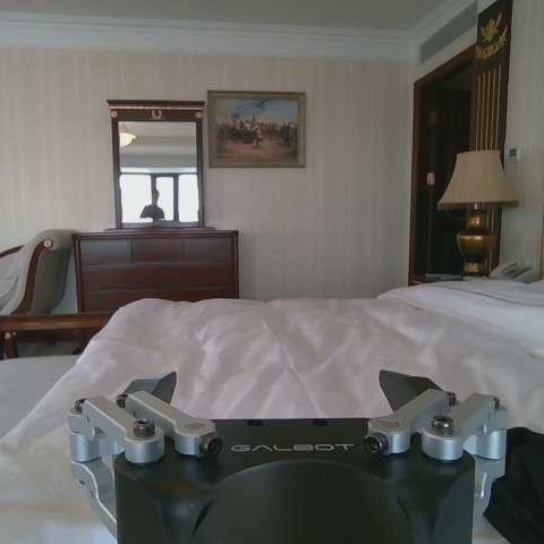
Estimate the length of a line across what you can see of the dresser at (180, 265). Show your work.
Physical size ≈ 113.8 cm
Endpoints: (76, 272), (237, 262)
Apparent size = √((237 − 76)² + (272 − 262)²) = 161 px
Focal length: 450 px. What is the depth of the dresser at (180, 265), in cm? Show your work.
Depth = focal length × physical size / apparent size = 450 × 113.8 / 161 = 318.1 cm
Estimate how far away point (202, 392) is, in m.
0.813
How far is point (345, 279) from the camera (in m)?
3.935
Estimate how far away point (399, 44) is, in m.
3.773
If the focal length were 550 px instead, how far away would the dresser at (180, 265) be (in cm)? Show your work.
Depth = focal length × physical size / apparent size = 550 × 113.8 / 161 = 388.8 cm
